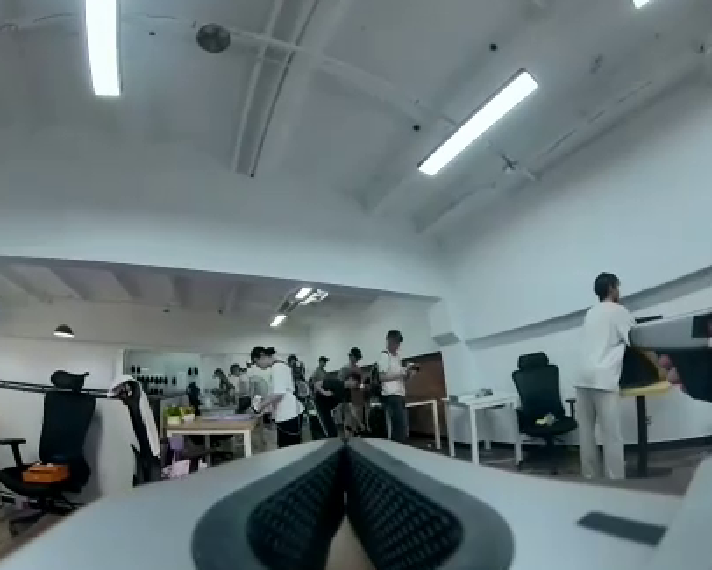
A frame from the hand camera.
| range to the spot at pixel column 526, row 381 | 8.3 feet. |
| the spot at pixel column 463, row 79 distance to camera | 6.8 feet. |
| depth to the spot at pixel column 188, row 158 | 8.3 feet. |
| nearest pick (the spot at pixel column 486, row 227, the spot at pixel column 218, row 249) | The spot at pixel column 218, row 249. |
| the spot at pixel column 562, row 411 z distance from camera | 7.3 feet. |
